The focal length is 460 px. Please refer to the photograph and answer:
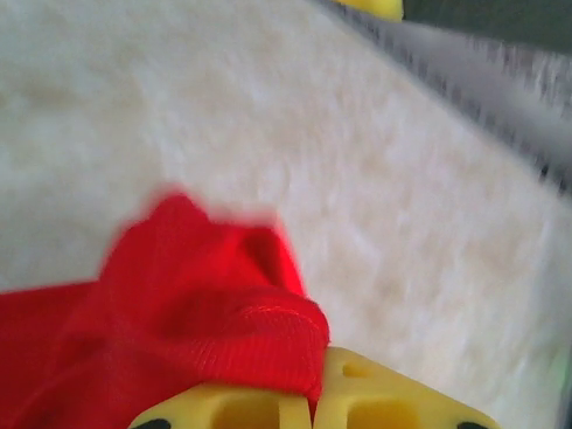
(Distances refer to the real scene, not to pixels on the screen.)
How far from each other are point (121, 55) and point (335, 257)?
260mm

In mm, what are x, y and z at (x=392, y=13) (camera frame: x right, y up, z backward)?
(17, 33, -73)

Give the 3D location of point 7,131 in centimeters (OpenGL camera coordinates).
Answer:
(-20.2, 6.0, -34.0)

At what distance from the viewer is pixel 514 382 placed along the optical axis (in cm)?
36.9

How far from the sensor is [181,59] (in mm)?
436

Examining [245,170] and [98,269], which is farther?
[245,170]

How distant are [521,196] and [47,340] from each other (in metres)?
0.470

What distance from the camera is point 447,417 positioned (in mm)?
64

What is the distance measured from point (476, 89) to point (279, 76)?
0.296 meters

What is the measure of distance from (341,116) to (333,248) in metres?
0.157

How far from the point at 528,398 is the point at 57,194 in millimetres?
395

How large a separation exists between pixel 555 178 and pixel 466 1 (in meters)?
0.608

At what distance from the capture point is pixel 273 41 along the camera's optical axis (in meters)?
0.494

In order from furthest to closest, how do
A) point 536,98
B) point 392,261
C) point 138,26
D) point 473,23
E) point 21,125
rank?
point 536,98 > point 138,26 > point 392,261 > point 21,125 > point 473,23

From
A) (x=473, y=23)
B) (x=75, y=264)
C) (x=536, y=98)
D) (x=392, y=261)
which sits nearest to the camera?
(x=473, y=23)

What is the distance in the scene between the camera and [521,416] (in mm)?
355

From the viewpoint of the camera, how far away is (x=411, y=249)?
407 millimetres

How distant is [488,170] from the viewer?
50.5cm

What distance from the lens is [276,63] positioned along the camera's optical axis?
47.7cm

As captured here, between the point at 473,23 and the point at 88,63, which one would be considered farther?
the point at 88,63

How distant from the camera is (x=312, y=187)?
1.334ft

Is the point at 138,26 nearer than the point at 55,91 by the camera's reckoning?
No

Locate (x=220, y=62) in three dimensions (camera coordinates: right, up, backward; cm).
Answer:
(-6.4, 14.9, -45.0)
